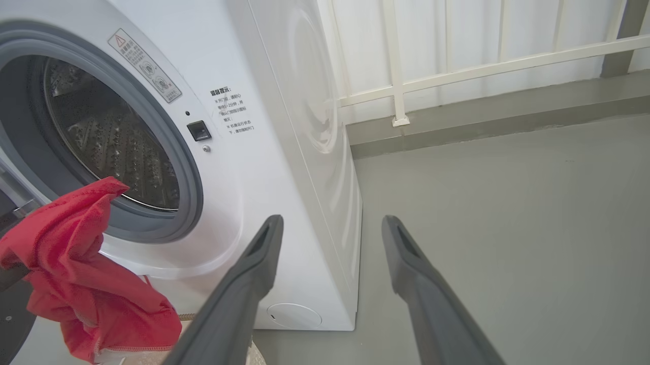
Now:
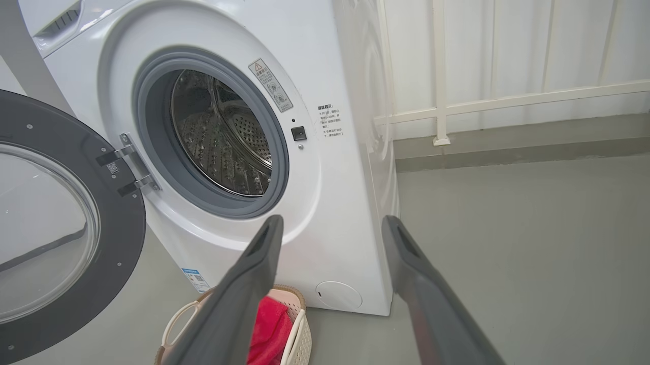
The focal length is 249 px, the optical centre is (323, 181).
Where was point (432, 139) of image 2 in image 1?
[391, 119]
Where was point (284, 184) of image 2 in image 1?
[199, 196]
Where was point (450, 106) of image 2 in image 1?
[407, 83]
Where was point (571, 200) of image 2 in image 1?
[534, 173]
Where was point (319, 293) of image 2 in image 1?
[272, 315]
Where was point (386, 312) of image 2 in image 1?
[350, 327]
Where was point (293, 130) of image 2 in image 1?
[190, 126]
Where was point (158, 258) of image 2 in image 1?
hidden
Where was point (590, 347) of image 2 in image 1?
[570, 340]
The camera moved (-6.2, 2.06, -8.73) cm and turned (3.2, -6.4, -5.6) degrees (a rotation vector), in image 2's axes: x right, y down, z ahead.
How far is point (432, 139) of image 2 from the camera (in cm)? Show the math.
Same point in image 1: (391, 119)
Lens distortion: small
Without the rotation = (391, 119) rotated by (-3.2, 6.4, 5.6) degrees = (426, 140)
Shift in x = 426 - 432 = -6 px, too small to triangulate
Estimated depth: about 106.7 cm
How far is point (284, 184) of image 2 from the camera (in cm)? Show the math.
Same point in image 1: (199, 196)
Lens distortion: small
Without the rotation = (199, 196) rotated by (-3.2, 6.4, 5.6) degrees = (230, 199)
Shift in x = 230 - 284 = -54 px
Pixels from centre = 230 - 323 = -93 px
Depth = (focal length * move right - pixels from centre * move ahead) / shift = (249 * (-6.2) - (-93) * (-8.73)) / (-54) = (-1543.8 - 811.89) / (-54) = -2355.69 / (-54) = 43.6 cm
